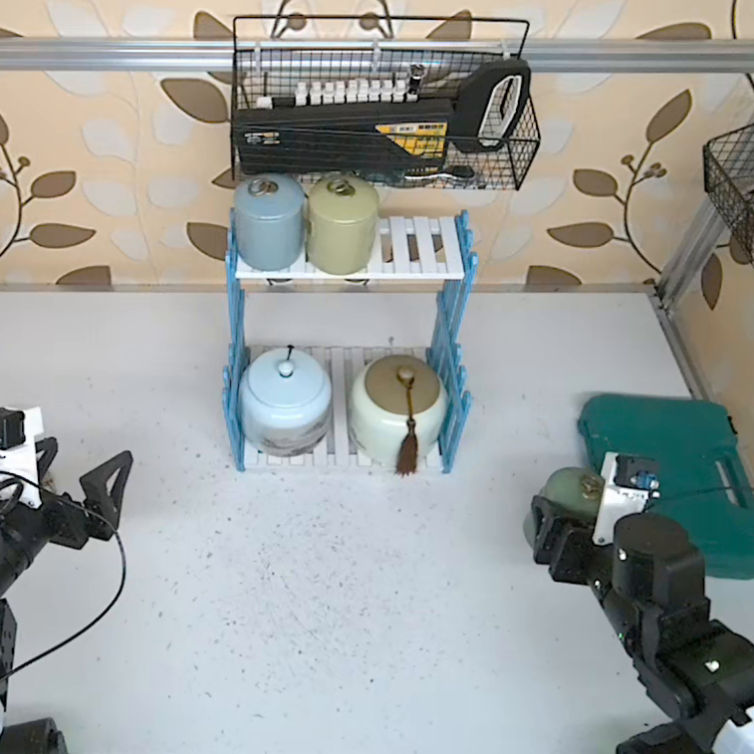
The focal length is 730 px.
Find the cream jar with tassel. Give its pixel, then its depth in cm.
(396, 399), 93.7 cm
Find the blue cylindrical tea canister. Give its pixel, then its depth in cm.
(270, 208), 81.2 cm
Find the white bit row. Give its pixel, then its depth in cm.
(359, 91), 84.4 cm
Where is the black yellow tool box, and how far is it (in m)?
(372, 137), 0.840 m
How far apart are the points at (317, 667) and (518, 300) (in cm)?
69.8
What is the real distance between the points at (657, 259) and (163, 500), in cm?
89.0
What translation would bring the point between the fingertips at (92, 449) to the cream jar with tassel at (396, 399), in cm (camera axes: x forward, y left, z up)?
17.3, -34.6, 4.3
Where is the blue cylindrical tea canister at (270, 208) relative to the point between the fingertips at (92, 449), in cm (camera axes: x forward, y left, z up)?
4.8, -18.5, 26.1
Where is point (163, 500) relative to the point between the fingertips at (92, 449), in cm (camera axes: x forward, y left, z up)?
22.8, -4.0, -9.6
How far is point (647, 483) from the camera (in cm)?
67.3
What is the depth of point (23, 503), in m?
0.667
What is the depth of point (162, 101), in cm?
100.3
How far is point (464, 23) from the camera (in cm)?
91.8
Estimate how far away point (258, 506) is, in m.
0.982
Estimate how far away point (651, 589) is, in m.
0.608
